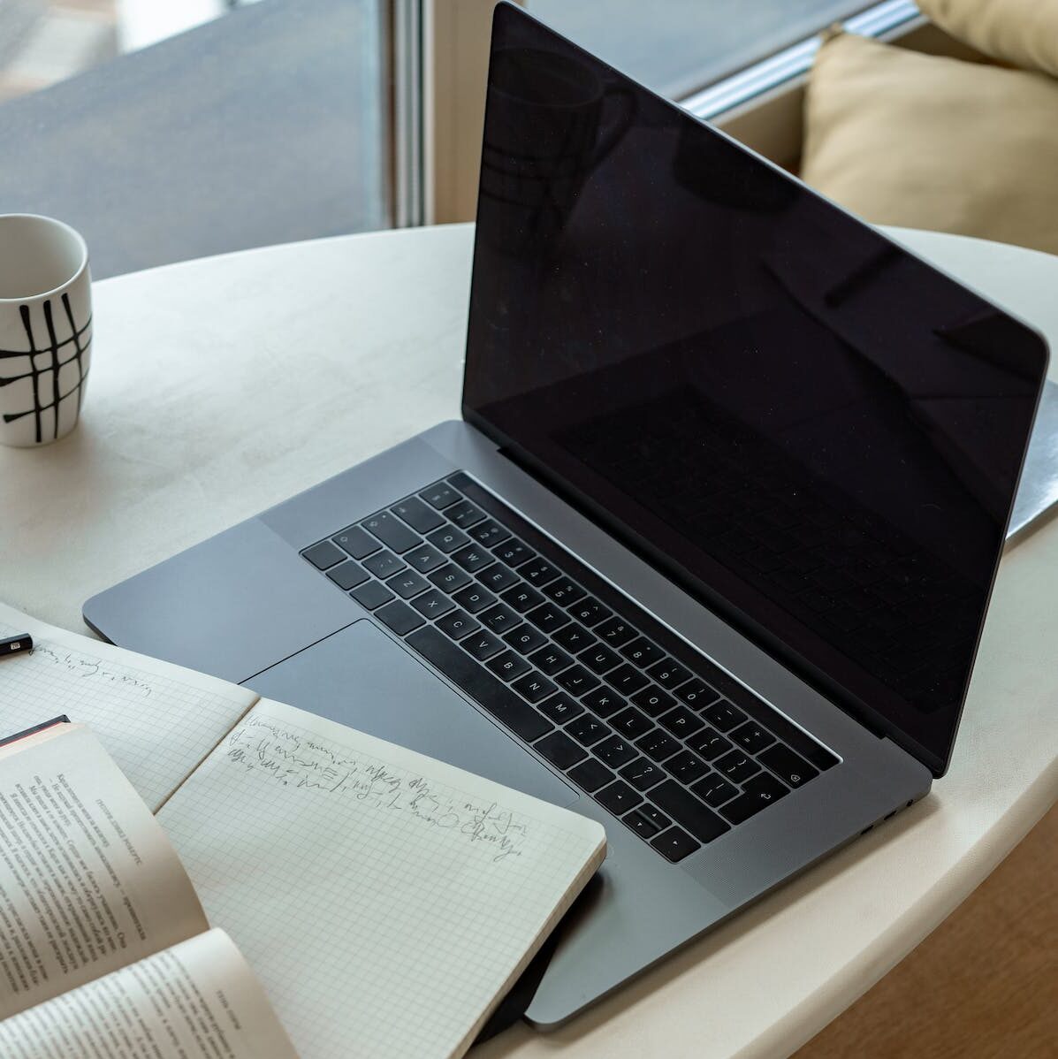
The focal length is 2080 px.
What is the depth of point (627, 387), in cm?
104.8
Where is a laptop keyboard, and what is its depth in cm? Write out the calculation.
Location: (572, 666)
Opposite edges: (360, 522), (767, 806)
Apparent size = sqrt((767 - 360)^2 + (806 - 522)^2) = 496 px
Real size: about 24.1 cm
Distance = focal length * real size / apparent size = 2080 * 24.1 / 496 = 101.1 cm
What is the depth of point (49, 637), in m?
1.008
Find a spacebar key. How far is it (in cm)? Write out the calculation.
Location: (479, 684)
Opposite edges: (413, 632), (544, 734)
Apparent size = sqrt((544 - 413)^2 + (734 - 632)^2) = 166 px
Real size: about 8.0 cm
Distance = focal length * real size / apparent size = 2080 * 8.0 / 166 = 100.2 cm
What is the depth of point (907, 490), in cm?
92.7
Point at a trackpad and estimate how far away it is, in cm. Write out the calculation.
Location: (402, 709)
Opposite edges: (292, 654), (577, 795)
Apparent size = sqrt((577 - 292)^2 + (795 - 654)^2) = 318 px
Real size: about 15.2 cm
Distance = focal length * real size / apparent size = 2080 * 15.2 / 318 = 99.4 cm
